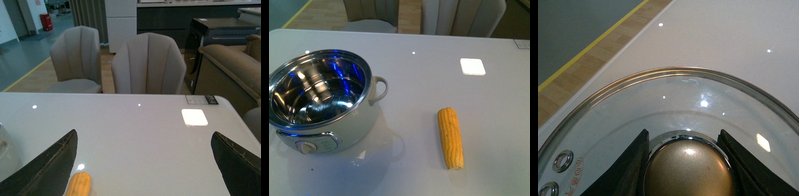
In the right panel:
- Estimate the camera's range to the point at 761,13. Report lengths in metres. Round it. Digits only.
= 0.31
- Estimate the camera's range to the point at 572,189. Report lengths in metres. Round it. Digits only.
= 0.14
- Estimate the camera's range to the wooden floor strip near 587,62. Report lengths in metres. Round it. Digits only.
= 1.38
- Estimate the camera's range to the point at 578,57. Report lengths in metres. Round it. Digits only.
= 1.42
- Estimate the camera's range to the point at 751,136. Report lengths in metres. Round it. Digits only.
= 0.16
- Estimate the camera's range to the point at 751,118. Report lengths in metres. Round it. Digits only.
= 0.16
